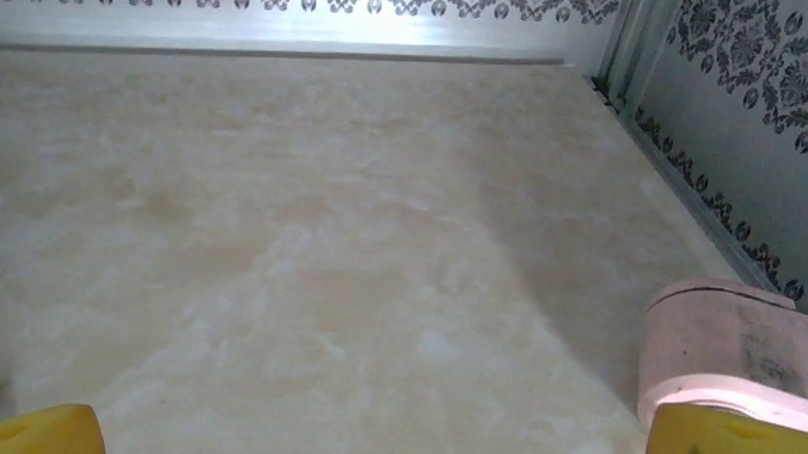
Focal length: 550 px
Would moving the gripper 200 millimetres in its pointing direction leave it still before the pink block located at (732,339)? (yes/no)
no

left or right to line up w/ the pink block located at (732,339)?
right

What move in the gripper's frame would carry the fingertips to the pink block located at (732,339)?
136 millimetres right, 61 millimetres down, 100 millimetres forward

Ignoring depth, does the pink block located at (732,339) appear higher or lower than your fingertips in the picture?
higher

